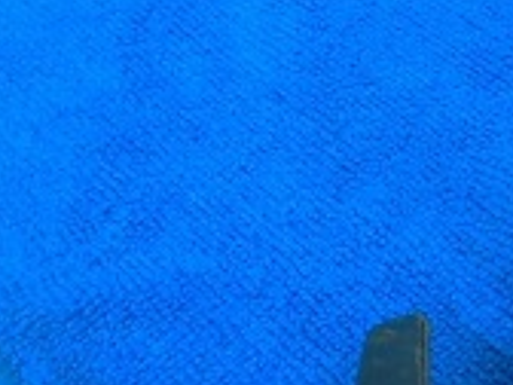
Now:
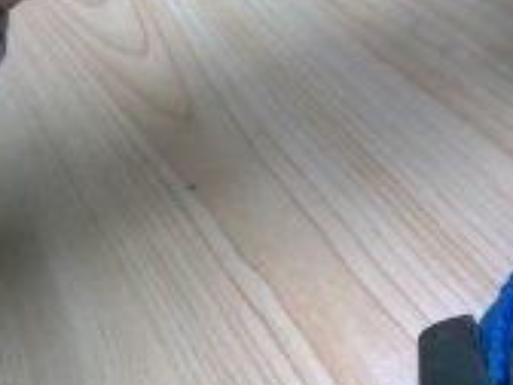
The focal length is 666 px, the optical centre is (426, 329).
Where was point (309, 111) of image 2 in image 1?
out of view
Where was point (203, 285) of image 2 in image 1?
out of view
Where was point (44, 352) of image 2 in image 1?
out of view
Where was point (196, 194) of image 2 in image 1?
out of view
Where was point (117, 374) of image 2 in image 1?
out of view
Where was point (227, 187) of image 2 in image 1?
out of view
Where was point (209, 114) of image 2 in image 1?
out of view
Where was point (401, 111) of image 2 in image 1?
out of view
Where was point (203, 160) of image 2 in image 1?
out of view
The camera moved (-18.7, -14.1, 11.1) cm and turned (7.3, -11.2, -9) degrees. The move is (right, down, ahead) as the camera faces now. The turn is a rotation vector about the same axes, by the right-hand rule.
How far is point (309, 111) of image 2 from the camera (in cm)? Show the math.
In image 1: out of view, so can't triangulate
Estimated depth ~ 18.4 cm
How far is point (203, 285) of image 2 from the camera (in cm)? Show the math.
In image 1: out of view, so can't triangulate
Estimated depth ~ 15.5 cm
